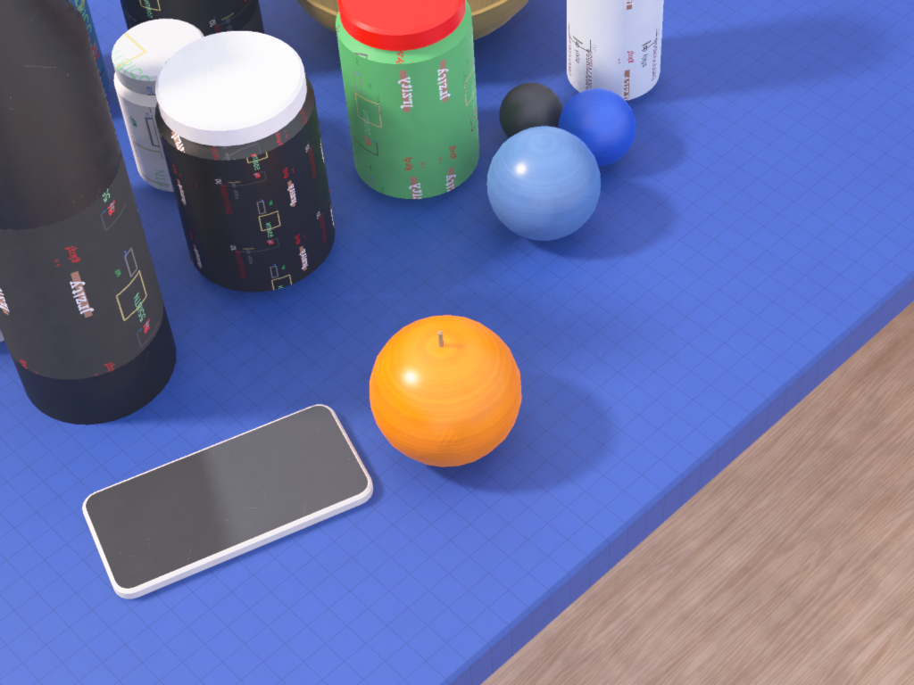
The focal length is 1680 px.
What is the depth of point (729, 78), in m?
1.085
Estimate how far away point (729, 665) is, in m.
1.808
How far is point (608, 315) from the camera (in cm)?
95.9
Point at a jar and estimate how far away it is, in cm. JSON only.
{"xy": [245, 160], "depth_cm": 89.8}
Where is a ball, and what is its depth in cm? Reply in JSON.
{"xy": [529, 108], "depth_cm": 102.3}
